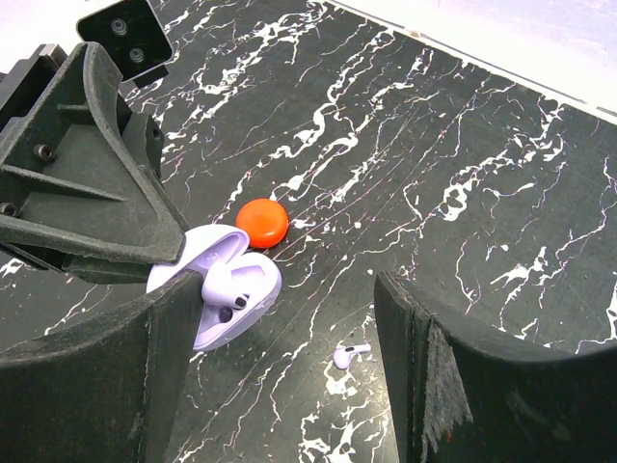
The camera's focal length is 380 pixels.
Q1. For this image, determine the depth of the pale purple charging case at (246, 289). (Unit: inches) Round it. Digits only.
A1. 6

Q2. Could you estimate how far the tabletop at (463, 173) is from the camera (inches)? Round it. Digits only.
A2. 15

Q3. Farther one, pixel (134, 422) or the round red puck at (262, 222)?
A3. round red puck at (262, 222)

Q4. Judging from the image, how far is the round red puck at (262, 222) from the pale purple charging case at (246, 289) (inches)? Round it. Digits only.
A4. 8

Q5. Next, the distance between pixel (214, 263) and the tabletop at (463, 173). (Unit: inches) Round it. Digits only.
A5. 12

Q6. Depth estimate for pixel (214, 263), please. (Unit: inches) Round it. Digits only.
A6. 6

